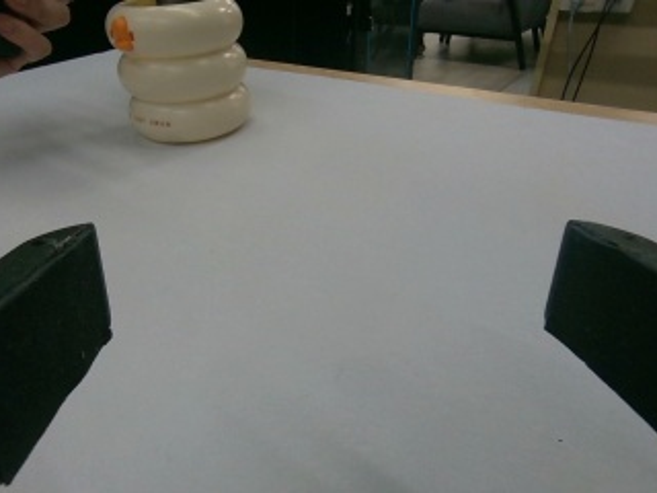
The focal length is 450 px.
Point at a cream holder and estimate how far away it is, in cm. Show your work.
Position in the image: (181, 66)
Edges: (120, 75), (245, 63)
Apparent size = √((245 − 120)² + (75 − 63)²) = 126 px
Real size ≈ 9.6 cm
Distance = focal length × real size / apparent size = 450 × 9.6 / 126 = 34.3 cm
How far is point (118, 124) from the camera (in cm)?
41.9
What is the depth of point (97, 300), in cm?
8.3
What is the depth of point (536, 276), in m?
0.206
